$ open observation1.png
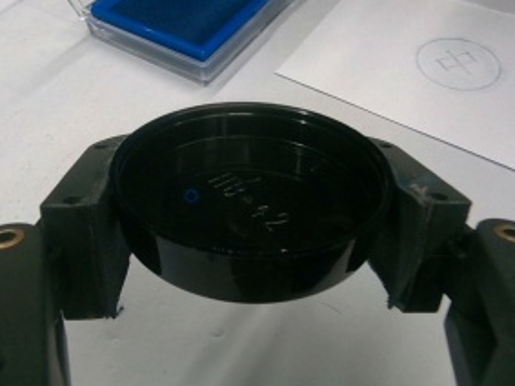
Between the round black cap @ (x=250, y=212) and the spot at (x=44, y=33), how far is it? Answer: About 21.0cm.
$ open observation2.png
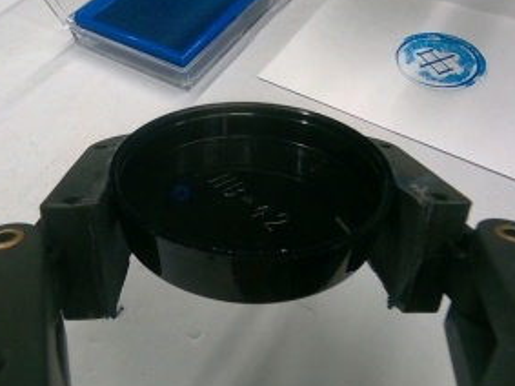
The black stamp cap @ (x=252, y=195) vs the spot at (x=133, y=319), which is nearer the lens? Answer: The black stamp cap @ (x=252, y=195).
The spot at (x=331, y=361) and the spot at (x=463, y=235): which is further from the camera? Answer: The spot at (x=331, y=361).
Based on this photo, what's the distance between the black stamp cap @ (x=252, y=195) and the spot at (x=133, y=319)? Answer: About 8.1cm.
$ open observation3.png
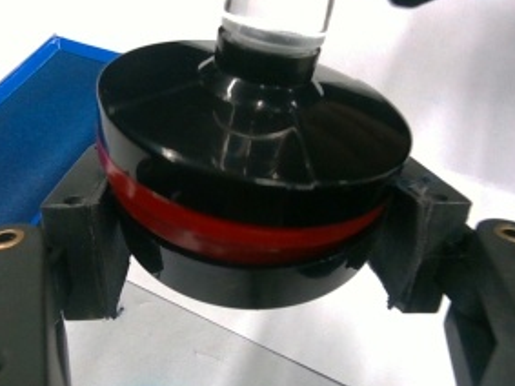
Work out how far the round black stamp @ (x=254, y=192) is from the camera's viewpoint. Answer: About 5.3cm.
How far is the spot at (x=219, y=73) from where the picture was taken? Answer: About 6.5cm.
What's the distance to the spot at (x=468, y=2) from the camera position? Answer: About 27.3cm.
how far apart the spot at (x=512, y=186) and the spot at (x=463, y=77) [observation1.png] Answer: About 6.4cm.
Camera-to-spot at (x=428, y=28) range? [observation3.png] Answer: About 25.6cm.
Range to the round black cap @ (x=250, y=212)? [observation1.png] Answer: About 9.6cm.
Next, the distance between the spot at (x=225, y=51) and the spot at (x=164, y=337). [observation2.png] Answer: About 15.2cm.
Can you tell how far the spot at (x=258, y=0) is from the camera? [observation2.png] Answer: About 22.6cm.
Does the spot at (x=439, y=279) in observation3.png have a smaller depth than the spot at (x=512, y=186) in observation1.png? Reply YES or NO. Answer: YES.
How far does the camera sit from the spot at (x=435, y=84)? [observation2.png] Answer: About 20.0cm.
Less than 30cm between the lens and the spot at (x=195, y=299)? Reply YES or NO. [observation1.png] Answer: YES.
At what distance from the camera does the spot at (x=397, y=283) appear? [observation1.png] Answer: About 8.9cm.
